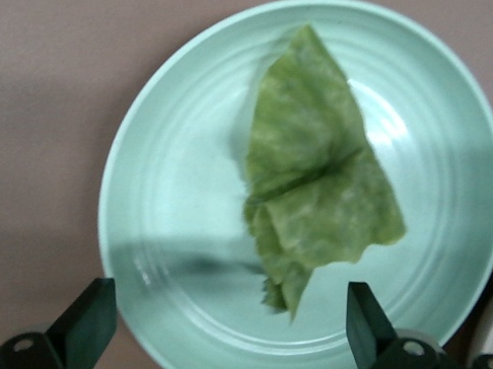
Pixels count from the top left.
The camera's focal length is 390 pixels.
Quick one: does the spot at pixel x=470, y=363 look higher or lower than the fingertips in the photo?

lower

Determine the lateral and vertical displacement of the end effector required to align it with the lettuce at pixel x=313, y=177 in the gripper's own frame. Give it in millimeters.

right: 38 millimeters and up: 47 millimeters

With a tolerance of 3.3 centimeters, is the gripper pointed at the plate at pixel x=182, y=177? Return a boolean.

false

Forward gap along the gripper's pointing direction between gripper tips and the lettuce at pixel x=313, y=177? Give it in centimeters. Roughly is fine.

around 3 centimeters

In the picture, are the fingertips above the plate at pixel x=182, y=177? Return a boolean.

false

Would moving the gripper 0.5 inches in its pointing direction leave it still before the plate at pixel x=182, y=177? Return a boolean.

true

